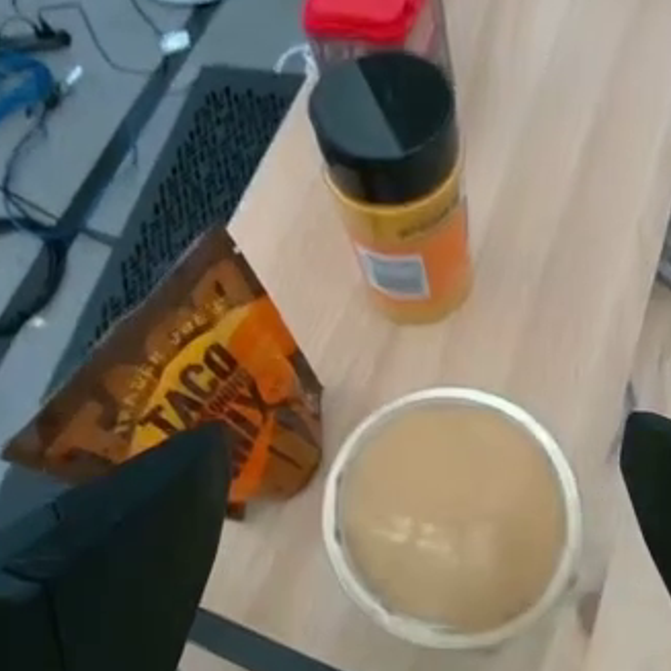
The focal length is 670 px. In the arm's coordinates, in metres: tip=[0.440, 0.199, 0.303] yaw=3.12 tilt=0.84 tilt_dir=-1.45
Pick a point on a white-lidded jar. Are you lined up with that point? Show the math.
White-lidded jar: at (448, 509)
Going straight down, the gripper lands at: (454, 509)
Offset right in the picture ≈ -0.002 m
Offset up in the picture ≈ 0.000 m
Picture right, in the arm's axes = (cos(yaw), sin(yaw)) = (cos(3.12), sin(3.12)) = (-1.000, 0.022)
Picture up, in the arm's axes = (-sin(yaw), cos(yaw)) = (-0.022, -1.000)
Move = offset right × picture right + offset up × picture up = -0.002 × (-1.000, 0.022) + 0.000 × (-0.022, -1.000) = (0.002, 0.000) m
Target = tip + move = (0.440, 0.199) + (0.002, 0.000) = (0.442, 0.199) m
Distance to move = √(0.002² + 0.000²) = 0.002 m
Lined up (within 0.02 m)? 0.002 < 0.02, so yes
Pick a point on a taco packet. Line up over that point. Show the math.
Taco packet: at (177, 384)
Going straight down, the gripper lands at: (454, 509)
Offset right in the picture ≈ -0.083 m
Offset up in the picture ≈ 0.045 m
Picture right, in the arm's axes = (cos(yaw), sin(yaw)) = (cos(3.12), sin(3.12)) = (-1.000, 0.022)
Picture up, in the arm's axes = (-sin(yaw), cos(yaw)) = (-0.022, -1.000)
Move = offset right × picture right + offset up × picture up = -0.083 × (-1.000, 0.022) + 0.045 × (-0.022, -1.000) = (0.082, -0.047) m
Target = tip + move = (0.440, 0.199) + (0.082, -0.047) = (0.522, 0.152) m
Distance to move = √(0.082² + (-0.047)²) = 0.095 m
Lined up before the move (within 0.02 m)? 0.095 ≥ 0.02, so no
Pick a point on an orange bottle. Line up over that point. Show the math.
Orange bottle: at (392, 189)
Going straight down, the gripper lands at: (454, 509)
Offset right in the picture ≈ -0.014 m
Offset up in the picture ≈ 0.099 m
Picture right, in the arm's axes = (cos(yaw), sin(yaw)) = (cos(3.12), sin(3.12)) = (-1.000, 0.022)
Picture up, in the arm's axes = (-sin(yaw), cos(yaw)) = (-0.022, -1.000)
Move = offset right × picture right + offset up × picture up = -0.014 × (-1.000, 0.022) + 0.099 × (-0.022, -1.000) = (0.012, -0.099) m
Target = tip + move = (0.440, 0.199) + (0.012, -0.099) = (0.452, 0.100) m
Distance to move = √(0.012² + (-0.099)²) = 0.100 m
Lined up before the move (within 0.02 m)? 0.100 ≥ 0.02, so no
